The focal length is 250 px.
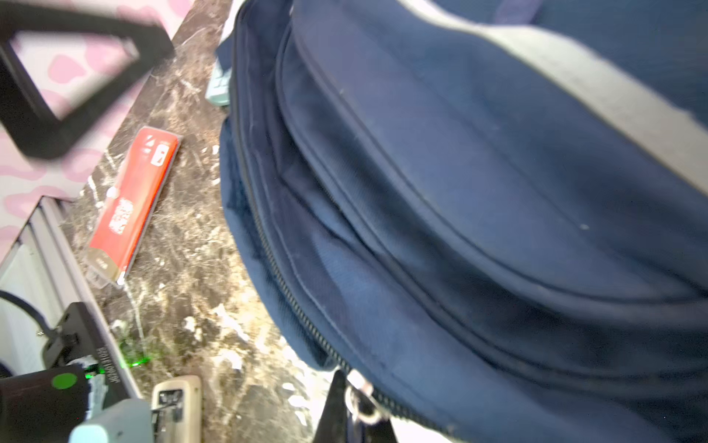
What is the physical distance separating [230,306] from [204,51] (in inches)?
11.70

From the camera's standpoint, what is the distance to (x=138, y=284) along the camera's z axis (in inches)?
10.42

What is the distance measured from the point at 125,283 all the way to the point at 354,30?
33.1cm

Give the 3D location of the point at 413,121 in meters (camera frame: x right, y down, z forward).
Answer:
(0.022, -0.034, 0.089)

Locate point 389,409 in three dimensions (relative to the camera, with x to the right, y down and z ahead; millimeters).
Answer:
(10, 49, 69)

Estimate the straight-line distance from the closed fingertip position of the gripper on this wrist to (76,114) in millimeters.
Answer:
153

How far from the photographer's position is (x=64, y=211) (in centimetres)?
37.6

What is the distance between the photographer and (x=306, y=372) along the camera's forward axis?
17.9 cm

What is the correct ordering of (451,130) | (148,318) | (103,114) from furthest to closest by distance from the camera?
(148,318)
(103,114)
(451,130)

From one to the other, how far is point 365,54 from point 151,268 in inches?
11.49

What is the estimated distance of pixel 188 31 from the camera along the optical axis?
334 mm

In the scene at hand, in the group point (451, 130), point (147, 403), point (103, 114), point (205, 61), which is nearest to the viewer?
point (451, 130)

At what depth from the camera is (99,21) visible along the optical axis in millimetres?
110

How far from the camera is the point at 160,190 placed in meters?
0.283

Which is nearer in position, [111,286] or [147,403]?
[147,403]

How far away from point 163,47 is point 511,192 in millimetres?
163

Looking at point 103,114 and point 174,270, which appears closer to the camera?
point 103,114

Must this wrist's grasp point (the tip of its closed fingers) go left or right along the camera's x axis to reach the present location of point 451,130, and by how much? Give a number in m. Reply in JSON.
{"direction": "right", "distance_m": 0.035}

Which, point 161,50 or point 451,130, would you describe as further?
point 161,50

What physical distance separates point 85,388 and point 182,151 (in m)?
0.231

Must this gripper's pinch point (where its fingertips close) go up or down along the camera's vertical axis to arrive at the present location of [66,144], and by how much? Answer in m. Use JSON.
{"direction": "up", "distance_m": 0.082}

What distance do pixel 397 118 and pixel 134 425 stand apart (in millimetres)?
236

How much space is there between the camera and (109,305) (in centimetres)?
27.5

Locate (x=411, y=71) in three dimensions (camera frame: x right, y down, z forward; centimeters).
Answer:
(2.3, -5.4, 9.5)

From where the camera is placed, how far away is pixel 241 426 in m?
0.188

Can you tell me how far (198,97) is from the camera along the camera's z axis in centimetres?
29.6

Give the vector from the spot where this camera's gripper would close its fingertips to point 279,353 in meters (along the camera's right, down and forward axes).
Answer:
(-0.054, 0.043, 0.095)
